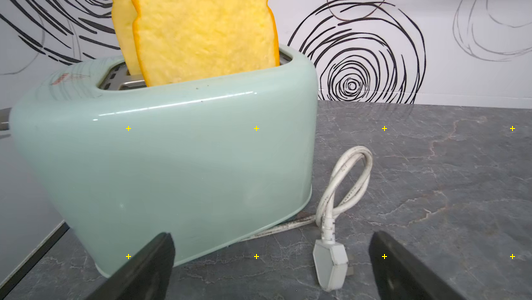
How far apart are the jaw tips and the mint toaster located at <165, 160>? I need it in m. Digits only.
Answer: 0.087
